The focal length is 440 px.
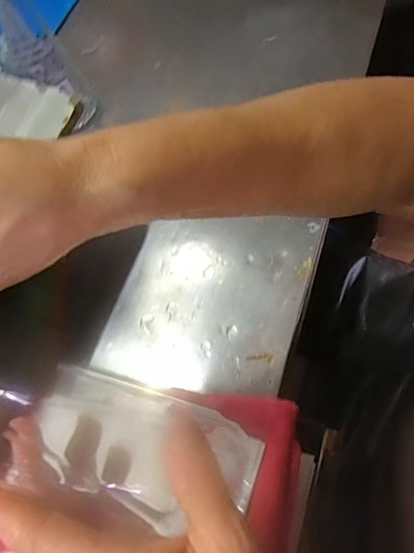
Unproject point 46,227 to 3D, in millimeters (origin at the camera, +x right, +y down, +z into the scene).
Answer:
(-49, -16, 155)

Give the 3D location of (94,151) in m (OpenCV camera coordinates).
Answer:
(-0.037, -0.045, 0.166)

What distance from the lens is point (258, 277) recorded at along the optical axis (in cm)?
39.7

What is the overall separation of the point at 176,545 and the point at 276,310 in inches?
9.04

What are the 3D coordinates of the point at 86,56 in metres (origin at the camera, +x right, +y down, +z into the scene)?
(-0.124, -0.247, 0.521)

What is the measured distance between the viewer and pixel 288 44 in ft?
1.940

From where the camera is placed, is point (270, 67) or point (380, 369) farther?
point (270, 67)

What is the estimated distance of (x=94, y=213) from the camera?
0.540 ft

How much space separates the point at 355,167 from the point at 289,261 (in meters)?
0.185

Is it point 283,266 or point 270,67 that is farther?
point 270,67

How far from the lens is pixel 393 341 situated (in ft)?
1.372

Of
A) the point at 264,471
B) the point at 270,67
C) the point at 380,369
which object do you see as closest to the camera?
the point at 264,471

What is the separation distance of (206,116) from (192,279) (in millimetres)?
235

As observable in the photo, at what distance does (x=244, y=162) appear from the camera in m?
0.194

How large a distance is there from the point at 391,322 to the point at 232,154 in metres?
0.335

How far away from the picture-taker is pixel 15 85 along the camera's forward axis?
0.364 meters

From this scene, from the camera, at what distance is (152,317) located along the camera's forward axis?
407 millimetres

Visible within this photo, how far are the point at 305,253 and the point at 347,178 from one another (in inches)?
7.01

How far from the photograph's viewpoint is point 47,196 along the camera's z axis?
154 millimetres

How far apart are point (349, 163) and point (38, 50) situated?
1.055 ft

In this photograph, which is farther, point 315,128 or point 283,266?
point 283,266

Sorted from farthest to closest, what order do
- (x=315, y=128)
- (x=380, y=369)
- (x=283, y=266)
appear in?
(x=380, y=369) → (x=283, y=266) → (x=315, y=128)

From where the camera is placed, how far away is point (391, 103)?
0.734 ft
